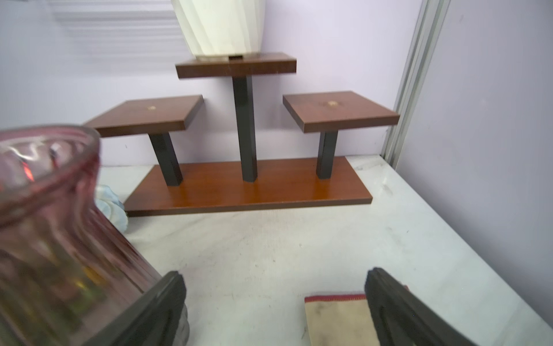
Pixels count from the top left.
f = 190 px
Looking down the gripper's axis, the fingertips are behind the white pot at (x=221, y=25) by 0.22 m.
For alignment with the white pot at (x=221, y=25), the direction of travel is left.
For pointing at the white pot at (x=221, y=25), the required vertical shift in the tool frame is up.
